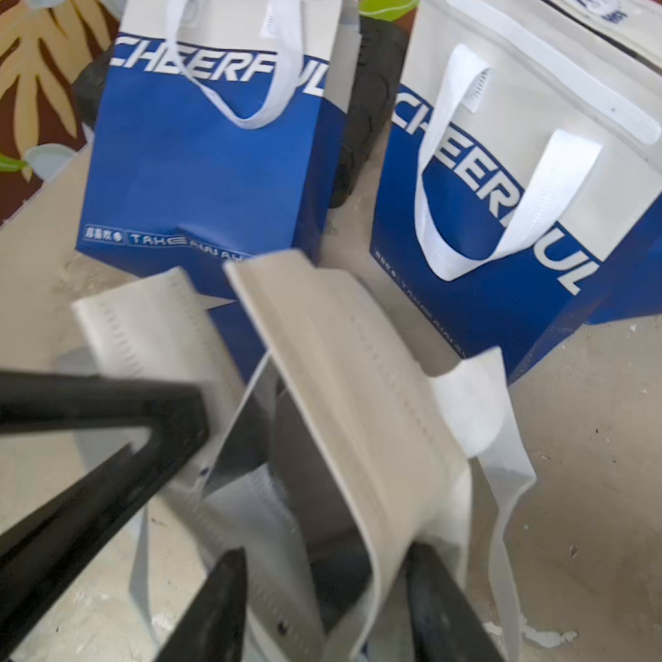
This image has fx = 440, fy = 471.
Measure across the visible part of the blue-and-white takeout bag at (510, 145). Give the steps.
Actual size: about 24.8 cm
Edges: (414, 301), (585, 27)
Size in pixels = sqrt((585 - 414)^2 + (301 - 27)^2) = 323 px
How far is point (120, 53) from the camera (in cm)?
38.4
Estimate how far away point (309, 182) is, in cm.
37.0
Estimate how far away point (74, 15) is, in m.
0.57
